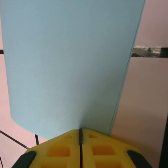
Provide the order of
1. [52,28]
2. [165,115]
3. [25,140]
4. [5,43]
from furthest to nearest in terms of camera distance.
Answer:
[25,140]
[5,43]
[52,28]
[165,115]

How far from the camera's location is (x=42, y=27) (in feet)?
0.284

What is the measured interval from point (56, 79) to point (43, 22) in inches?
1.44

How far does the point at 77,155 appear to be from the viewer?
59mm

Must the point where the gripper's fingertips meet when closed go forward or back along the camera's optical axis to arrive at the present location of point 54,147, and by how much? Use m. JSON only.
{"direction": "back", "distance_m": 0.024}

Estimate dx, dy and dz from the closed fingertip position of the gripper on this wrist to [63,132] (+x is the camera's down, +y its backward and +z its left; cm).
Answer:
(0.1, -1.1, 1.4)

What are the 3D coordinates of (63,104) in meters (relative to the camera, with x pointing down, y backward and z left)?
(0.014, -0.095, 0.014)

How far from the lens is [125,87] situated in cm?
6.9

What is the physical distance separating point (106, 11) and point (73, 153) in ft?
0.215

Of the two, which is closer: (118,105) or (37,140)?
(118,105)

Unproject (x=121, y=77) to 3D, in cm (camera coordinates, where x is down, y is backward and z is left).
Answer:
(-0.3, -6.9, -1.8)

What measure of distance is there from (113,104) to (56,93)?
0.041 metres

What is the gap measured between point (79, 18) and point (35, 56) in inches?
1.71

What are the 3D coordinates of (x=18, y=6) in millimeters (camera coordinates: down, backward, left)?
(-53, -93, 45)

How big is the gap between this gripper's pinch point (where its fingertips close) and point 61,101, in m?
0.028

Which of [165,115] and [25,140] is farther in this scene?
[25,140]

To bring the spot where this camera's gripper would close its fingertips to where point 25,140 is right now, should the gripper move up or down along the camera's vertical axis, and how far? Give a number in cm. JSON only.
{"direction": "down", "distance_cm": 2.4}

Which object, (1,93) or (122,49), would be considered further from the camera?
(1,93)

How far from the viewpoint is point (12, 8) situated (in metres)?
0.096

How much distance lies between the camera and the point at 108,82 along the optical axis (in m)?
0.073

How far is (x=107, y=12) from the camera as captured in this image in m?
0.064

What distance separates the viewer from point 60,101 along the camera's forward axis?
0.096 meters

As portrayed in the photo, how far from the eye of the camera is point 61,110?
98 mm

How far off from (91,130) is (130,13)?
2.59 inches

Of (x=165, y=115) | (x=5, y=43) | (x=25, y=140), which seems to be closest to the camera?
(x=165, y=115)

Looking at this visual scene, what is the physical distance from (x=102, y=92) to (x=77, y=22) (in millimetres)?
39

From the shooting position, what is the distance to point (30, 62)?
0.102m
